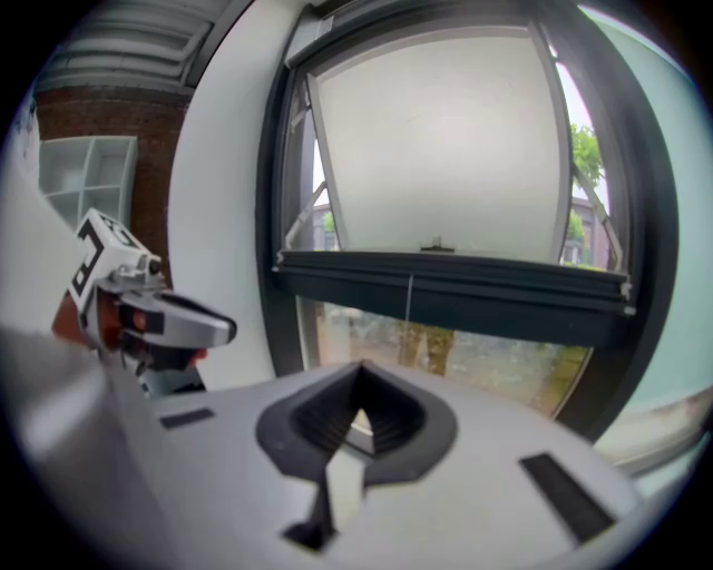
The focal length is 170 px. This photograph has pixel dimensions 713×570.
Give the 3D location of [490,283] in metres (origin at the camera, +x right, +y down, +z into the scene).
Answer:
(0.199, 0.004, 0.217)

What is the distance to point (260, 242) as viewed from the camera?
0.460 meters

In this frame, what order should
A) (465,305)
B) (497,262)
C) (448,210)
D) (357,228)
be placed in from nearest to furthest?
(497,262) < (465,305) < (448,210) < (357,228)

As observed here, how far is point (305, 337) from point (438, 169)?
76.0 cm

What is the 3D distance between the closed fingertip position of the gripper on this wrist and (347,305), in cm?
27.0

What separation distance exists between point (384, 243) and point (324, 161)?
0.393m

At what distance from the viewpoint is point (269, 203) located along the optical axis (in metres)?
0.447

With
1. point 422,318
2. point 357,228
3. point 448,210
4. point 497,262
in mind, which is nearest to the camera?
point 497,262

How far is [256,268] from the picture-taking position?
19.06 inches

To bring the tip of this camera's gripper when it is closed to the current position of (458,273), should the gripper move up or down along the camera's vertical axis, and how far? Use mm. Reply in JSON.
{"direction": "up", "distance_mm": 65}

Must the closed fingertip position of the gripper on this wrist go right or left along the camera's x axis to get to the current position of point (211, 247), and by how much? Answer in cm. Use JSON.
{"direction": "left", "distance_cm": 38.5}

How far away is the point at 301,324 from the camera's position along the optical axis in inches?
24.42

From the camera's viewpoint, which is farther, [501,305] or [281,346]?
[281,346]

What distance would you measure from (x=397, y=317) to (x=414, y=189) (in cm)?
41.9

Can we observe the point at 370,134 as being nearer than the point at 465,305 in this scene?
No

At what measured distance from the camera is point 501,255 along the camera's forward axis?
418 mm

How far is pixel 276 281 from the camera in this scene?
1.649 feet

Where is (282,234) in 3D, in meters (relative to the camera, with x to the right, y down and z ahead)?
(-0.230, -0.139, 0.466)

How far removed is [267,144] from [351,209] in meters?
0.380

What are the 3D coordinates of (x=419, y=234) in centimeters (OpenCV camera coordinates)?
(20.9, -16.2, 55.4)

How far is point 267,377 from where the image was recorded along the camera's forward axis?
53.9 cm

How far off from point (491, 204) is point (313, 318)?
74.9 cm

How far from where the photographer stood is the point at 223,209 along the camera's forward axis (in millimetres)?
366

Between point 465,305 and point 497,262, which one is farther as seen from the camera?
point 465,305

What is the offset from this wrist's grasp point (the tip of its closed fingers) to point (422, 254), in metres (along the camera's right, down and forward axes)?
(0.111, -0.097, 0.158)

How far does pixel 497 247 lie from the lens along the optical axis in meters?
0.433

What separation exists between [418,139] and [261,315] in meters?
0.755
